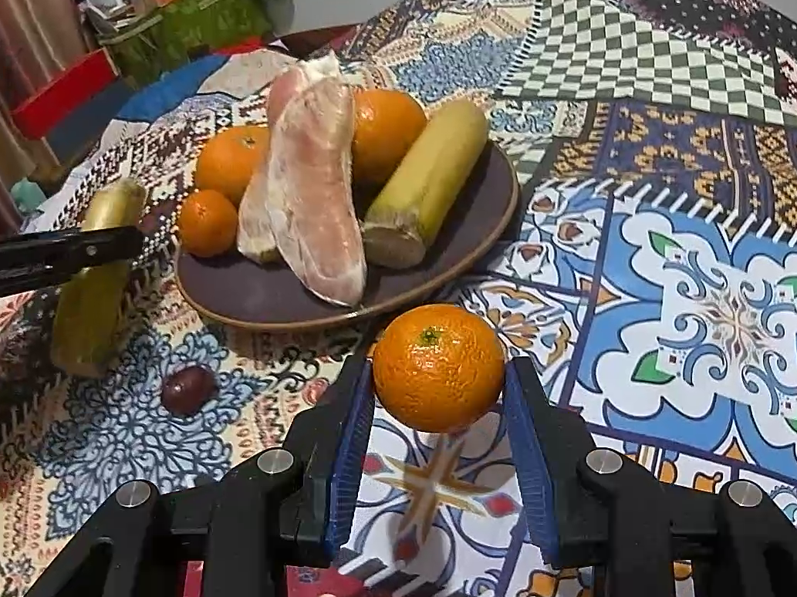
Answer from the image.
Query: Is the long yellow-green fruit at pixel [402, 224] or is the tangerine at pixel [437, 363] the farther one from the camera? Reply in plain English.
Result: The long yellow-green fruit is farther.
